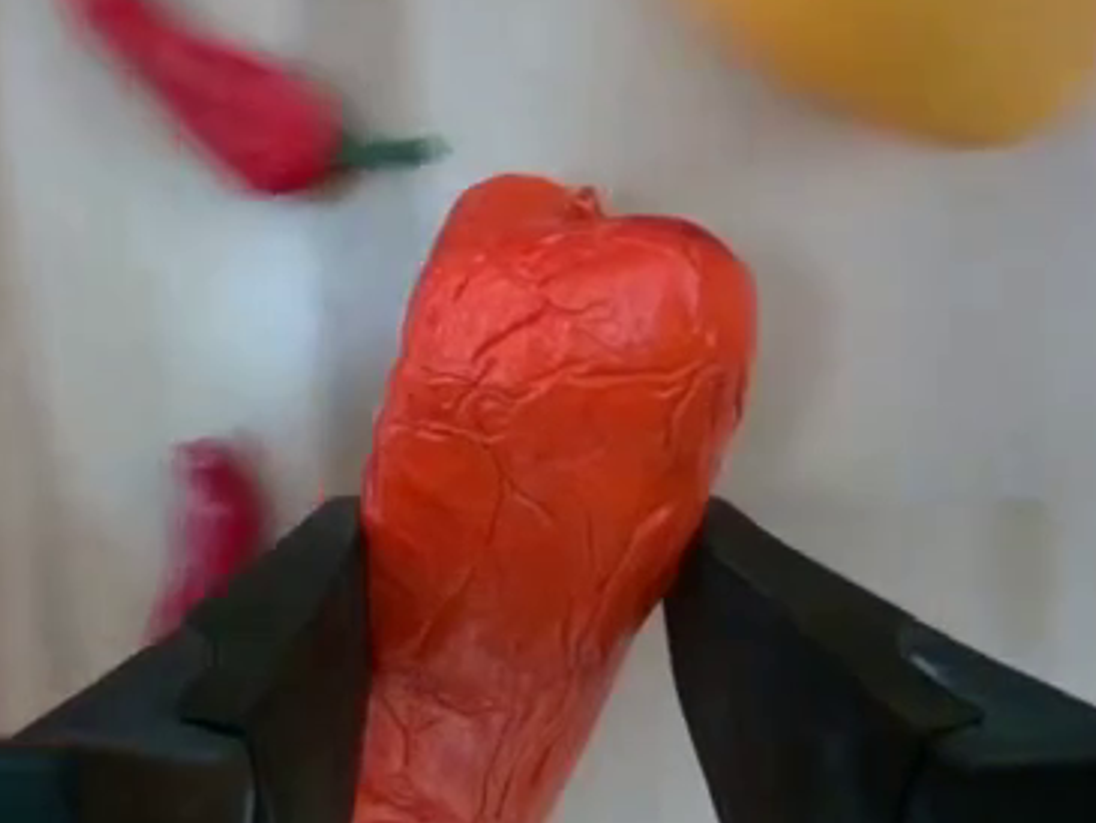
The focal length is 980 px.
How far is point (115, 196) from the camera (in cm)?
13.5
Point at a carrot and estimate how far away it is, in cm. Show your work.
Pixel: (578, 340)
Opposite edges: (365, 521), (655, 601)
Size in the image = √((655 - 365)² + (601 - 521)²) = 301 px
Actual size ≈ 2.9 cm
Distance = focal length × actual size / size in the image = 980 × 2.9 / 301 = 9.4 cm
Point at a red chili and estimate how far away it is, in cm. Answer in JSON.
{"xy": [250, 109], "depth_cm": 11.9}
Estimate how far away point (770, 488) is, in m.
0.12
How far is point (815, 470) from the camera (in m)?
0.12
